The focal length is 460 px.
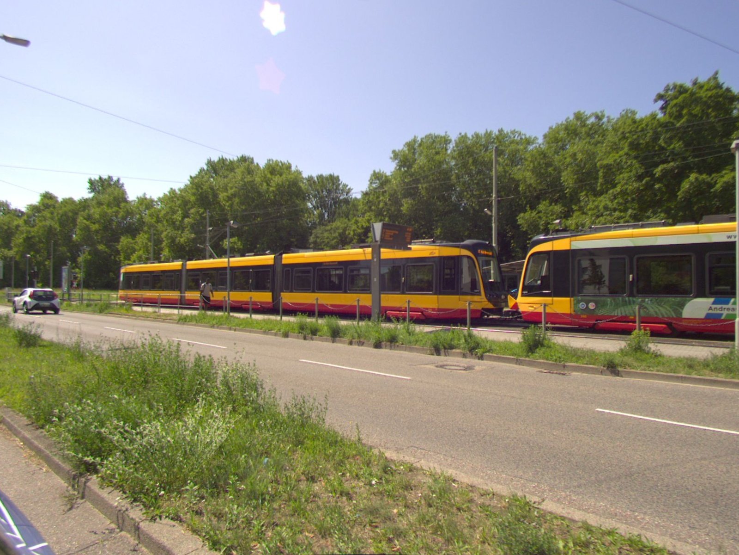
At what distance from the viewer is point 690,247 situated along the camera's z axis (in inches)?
530

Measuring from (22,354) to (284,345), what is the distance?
6085 mm

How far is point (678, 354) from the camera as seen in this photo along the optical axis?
9.66 meters

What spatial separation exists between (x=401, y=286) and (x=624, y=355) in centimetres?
1146

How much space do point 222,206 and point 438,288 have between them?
68.0 m

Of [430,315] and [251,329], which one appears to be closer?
[251,329]

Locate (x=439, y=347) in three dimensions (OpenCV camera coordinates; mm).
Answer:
(1728, 1684, 11403)

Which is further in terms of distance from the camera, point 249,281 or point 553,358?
point 249,281

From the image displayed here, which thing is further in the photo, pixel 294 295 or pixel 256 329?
pixel 294 295

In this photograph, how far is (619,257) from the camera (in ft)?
48.1

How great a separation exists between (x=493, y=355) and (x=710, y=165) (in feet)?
102

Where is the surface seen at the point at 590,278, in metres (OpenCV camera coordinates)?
(8.20, 0.04, 17.19)

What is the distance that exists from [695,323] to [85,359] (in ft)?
50.4

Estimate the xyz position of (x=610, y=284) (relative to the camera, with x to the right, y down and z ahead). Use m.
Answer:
(8.04, 0.22, 15.41)

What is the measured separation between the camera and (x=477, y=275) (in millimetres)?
18003

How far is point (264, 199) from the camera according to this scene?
78.2 metres

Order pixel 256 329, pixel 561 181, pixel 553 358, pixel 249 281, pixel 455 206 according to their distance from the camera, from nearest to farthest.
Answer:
pixel 553 358
pixel 256 329
pixel 249 281
pixel 561 181
pixel 455 206

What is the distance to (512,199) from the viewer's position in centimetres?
6033

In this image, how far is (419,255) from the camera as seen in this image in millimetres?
19690

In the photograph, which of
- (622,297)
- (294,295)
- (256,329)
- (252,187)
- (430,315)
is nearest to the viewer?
(622,297)

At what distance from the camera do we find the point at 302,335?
14.8m

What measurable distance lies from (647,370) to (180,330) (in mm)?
15551

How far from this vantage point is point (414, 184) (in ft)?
207
